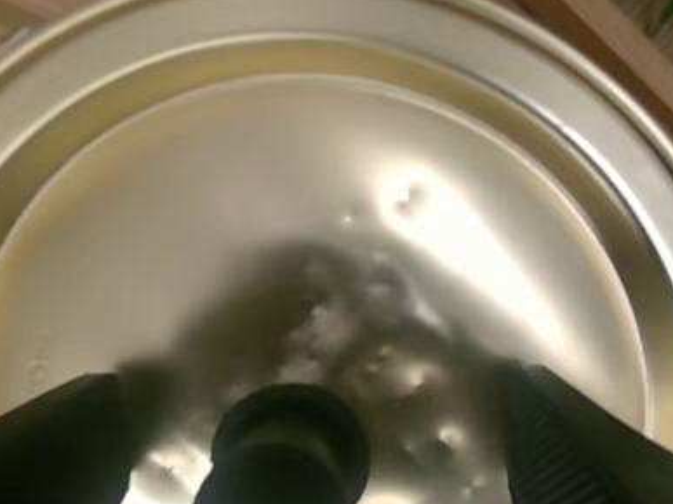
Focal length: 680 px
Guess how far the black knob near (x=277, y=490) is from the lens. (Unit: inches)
3.7 inches.
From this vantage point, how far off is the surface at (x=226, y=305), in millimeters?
126 millimeters.
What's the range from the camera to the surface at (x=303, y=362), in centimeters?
12.5 centimeters.
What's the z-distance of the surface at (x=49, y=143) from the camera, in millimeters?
124 millimeters.
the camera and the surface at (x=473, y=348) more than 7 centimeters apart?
Yes.
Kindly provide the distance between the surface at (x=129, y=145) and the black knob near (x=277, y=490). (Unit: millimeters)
68 millimeters.
